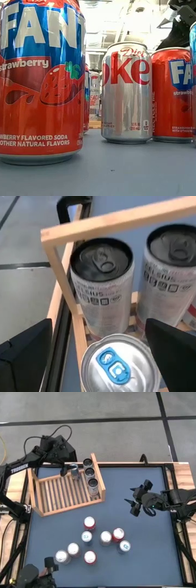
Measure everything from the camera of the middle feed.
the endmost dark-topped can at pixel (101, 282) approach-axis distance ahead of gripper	0.041m
